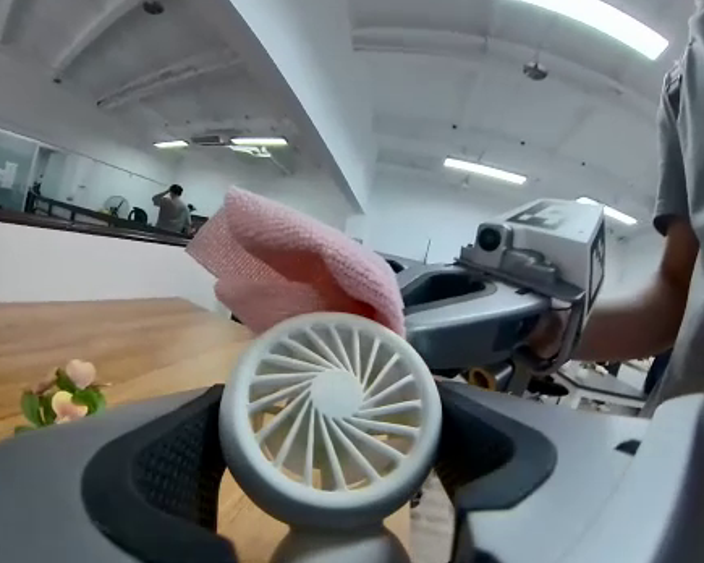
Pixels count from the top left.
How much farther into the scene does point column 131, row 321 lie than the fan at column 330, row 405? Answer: 0.49 meters
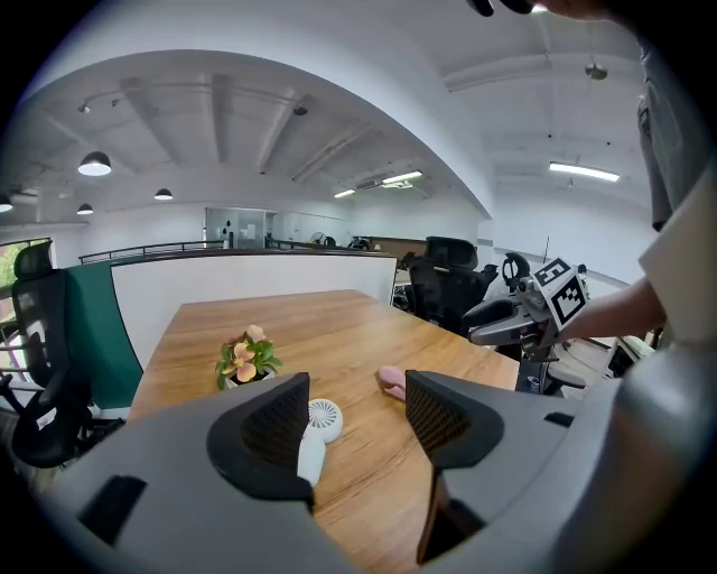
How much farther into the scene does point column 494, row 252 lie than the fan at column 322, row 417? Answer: 3.14 meters
